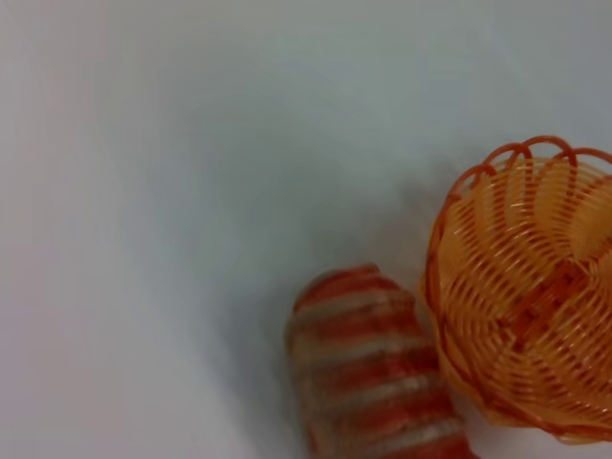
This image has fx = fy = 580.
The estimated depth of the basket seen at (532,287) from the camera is 27.4 centimeters.
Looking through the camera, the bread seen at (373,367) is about 21.8 centimeters away.
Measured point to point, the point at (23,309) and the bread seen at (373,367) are 13.3 centimeters apart.
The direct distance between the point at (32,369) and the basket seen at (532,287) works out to 21.6 centimeters.
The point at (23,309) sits 22.1 centimeters from the camera.
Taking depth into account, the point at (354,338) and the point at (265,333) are 4.4 centimeters apart.
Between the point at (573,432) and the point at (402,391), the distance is 6.2 centimeters.
